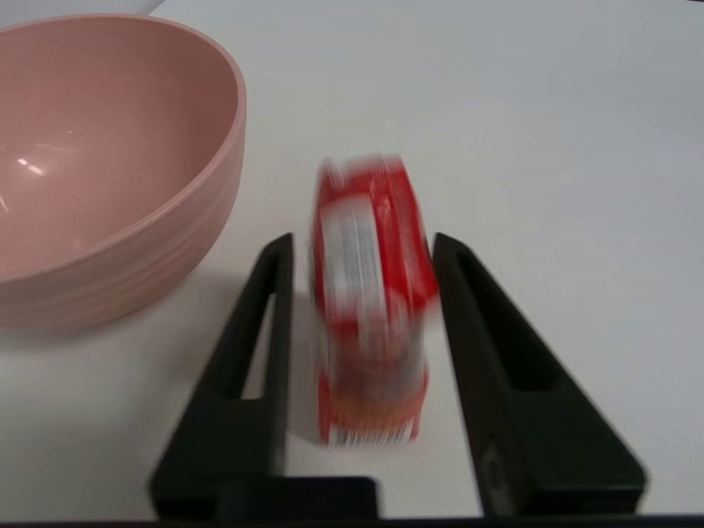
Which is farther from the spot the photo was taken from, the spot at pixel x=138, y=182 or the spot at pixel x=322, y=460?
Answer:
The spot at pixel x=138, y=182
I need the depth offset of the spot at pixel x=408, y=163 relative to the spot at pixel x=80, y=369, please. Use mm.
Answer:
~73 millimetres
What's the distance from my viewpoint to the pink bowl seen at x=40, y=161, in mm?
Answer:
~235 millimetres
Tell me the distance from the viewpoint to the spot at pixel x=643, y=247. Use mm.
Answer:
~226 millimetres
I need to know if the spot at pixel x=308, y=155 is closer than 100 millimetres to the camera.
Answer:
No
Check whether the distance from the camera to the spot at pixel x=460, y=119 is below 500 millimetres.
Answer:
Yes
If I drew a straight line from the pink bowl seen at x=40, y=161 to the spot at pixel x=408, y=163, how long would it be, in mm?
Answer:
~192 millimetres
